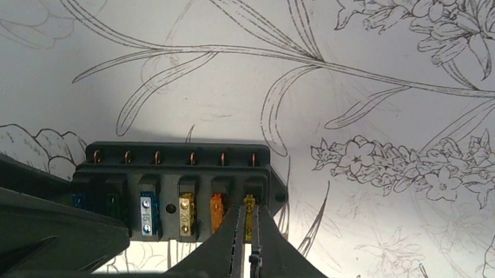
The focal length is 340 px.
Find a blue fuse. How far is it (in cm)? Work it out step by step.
Location: (148, 199)
Edges: (149, 192), (150, 235)
Span in pixels = sqrt((150 - 149)**2 + (235 - 192)**2) = 43 px
True span ~ 2.1 cm
Depth = focal length * true span / span in pixels = 340 * 2.1 / 43 = 16.6 cm
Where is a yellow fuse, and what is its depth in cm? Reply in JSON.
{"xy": [186, 199], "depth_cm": 15.5}
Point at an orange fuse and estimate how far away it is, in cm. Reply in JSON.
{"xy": [217, 206], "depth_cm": 15.7}
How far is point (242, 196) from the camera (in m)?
0.161
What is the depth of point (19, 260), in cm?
11.3
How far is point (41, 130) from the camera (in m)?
0.178
